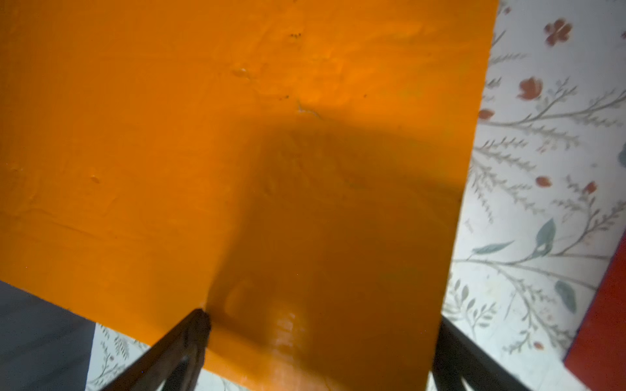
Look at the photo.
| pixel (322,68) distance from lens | 0.08 m |
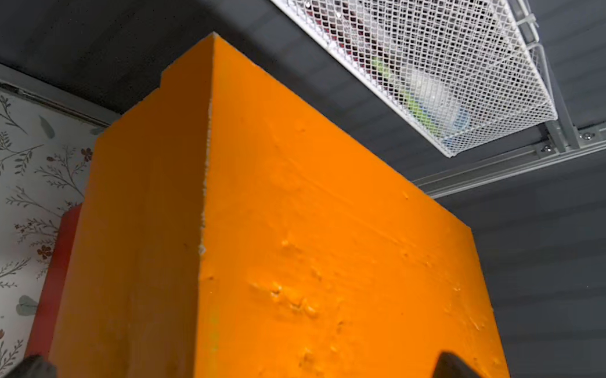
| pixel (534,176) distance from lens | 0.82 m |
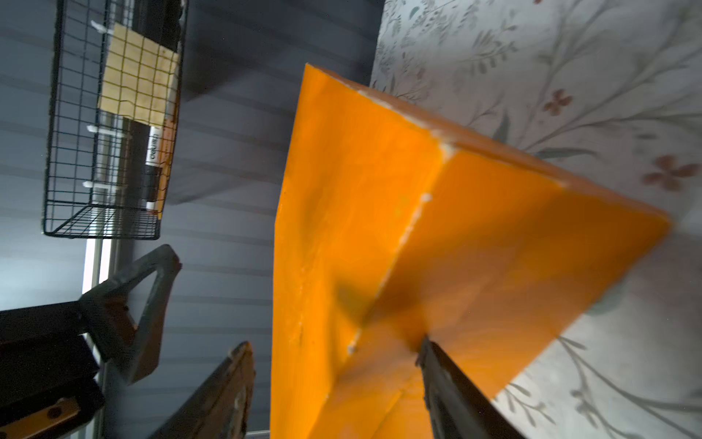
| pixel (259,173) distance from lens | 0.44 m |
